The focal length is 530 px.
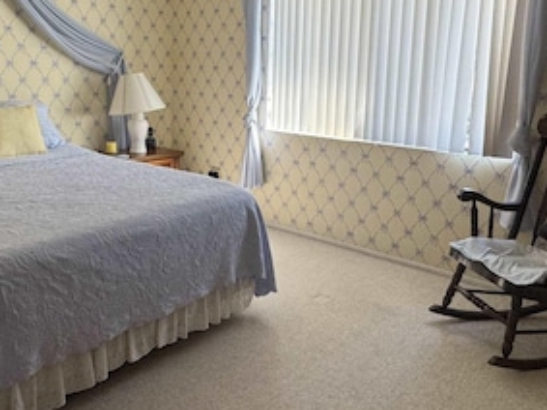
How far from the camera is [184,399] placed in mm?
2239

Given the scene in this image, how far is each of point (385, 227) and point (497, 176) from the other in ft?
2.74

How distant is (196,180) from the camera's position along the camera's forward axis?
281cm

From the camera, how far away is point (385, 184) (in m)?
3.74

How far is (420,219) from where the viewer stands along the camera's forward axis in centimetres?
361

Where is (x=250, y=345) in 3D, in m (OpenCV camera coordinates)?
(-0.12, 0.67, 2.66)

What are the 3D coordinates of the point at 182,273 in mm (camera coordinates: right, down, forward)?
(-411, 296, 2395)

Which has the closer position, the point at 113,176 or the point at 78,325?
the point at 78,325

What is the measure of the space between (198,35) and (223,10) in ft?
1.22

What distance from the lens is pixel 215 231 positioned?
2512 millimetres

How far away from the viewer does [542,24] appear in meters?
2.84

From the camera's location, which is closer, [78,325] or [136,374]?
[78,325]

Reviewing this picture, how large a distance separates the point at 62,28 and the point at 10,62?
463 millimetres

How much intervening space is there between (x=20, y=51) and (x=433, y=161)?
9.88 feet

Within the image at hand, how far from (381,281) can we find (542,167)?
116cm

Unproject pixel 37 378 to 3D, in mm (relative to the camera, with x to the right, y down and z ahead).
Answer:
(-890, 640, 2031)

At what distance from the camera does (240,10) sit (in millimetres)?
4229

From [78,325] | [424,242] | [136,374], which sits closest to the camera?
[78,325]

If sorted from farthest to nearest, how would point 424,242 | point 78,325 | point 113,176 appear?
1. point 424,242
2. point 113,176
3. point 78,325

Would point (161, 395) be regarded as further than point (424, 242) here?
No

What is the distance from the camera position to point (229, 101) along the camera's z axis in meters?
4.52

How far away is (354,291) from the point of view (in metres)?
3.31

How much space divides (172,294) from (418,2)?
2405 millimetres
